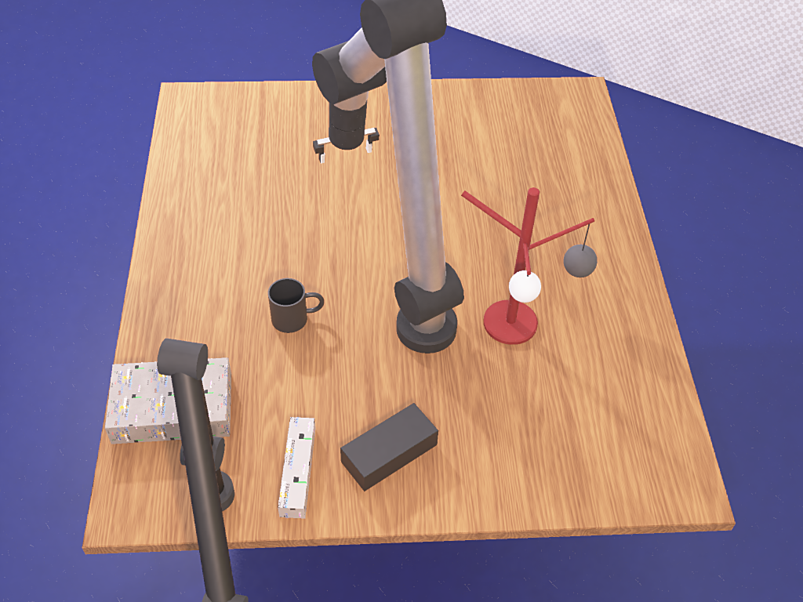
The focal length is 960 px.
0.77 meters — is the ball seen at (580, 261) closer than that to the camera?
nope
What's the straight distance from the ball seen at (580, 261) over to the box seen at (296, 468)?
The real-world distance between the ball seen at (580, 261) and the box seen at (296, 468) is approximately 0.68 meters.
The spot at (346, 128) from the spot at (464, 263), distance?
The straight-line distance between the spot at (346, 128) and the spot at (464, 263) is 0.44 meters.
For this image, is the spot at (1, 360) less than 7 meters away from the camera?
yep
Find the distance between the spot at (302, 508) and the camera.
The z-distance from the camera to the spot at (302, 508) is 1.65 meters.
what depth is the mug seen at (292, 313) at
The mug seen at (292, 313) is at a depth of 1.89 meters.
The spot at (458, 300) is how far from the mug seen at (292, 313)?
The straight-line distance between the mug seen at (292, 313) and the spot at (458, 300) is 0.33 meters.
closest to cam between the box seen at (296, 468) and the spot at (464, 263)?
Looking at the box seen at (296, 468) and the spot at (464, 263), the camera sits closer to the box seen at (296, 468).
